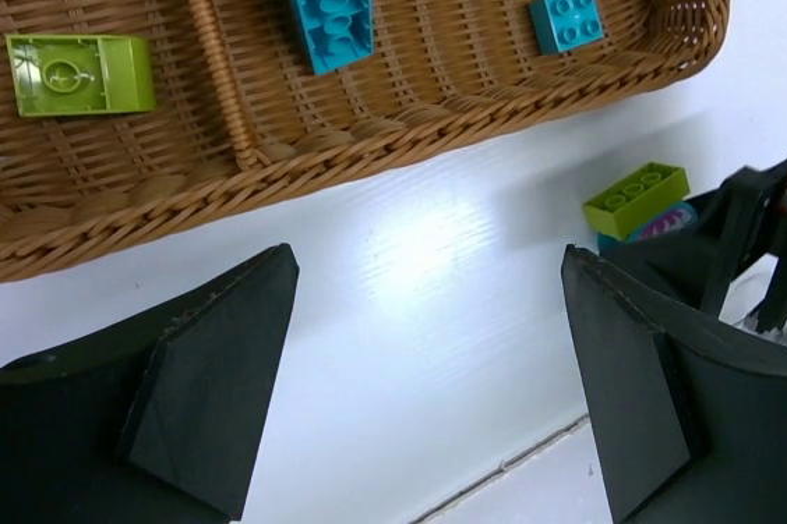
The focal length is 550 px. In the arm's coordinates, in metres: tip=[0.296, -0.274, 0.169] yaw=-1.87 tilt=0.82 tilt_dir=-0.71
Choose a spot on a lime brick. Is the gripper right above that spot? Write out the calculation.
Lime brick: at (80, 74)
Going straight down, the gripper lands at: (319, 189)
Error right in the picture ≈ -0.100 m
Error up in the picture ≈ 0.057 m
Picture right, in the arm's axes = (cos(yaw), sin(yaw)) = (cos(-1.87), sin(-1.87)) = (-0.295, -0.956)
Picture up, in the arm's axes = (-sin(yaw), cos(yaw)) = (0.956, -0.295)
Move = error right · picture right + error up · picture up = -0.100 · (-0.295, -0.956) + 0.057 · (0.956, -0.295) = (0.084, 0.079) m
Goal = tip + move = (0.296, -0.274) + (0.084, 0.079) = (0.380, -0.195) m
Distance to move = √(0.084² + 0.079²) = 0.115 m
Lined up (within 0.02 m)? 0.115 ≥ 0.02, so no
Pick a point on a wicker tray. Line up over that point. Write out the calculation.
Wicker tray: at (419, 127)
Going straight down, the gripper lands at: (319, 189)
Error right in the picture ≈ 0.037 m
Error up in the picture ≈ 0.033 m
Picture right, in the arm's axes = (cos(yaw), sin(yaw)) = (cos(-1.87), sin(-1.87)) = (-0.295, -0.956)
Picture up, in the arm's axes = (-sin(yaw), cos(yaw)) = (0.956, -0.295)
Move = error right · picture right + error up · picture up = 0.037 · (-0.295, -0.956) + 0.033 · (0.956, -0.295) = (0.021, -0.045) m
Goal = tip + move = (0.296, -0.274) + (0.021, -0.045) = (0.317, -0.319) m
Distance to move = √(0.021² + (-0.045)²) = 0.050 m
Lined up before the move (within 0.02 m)? 0.050 ≥ 0.02, so no
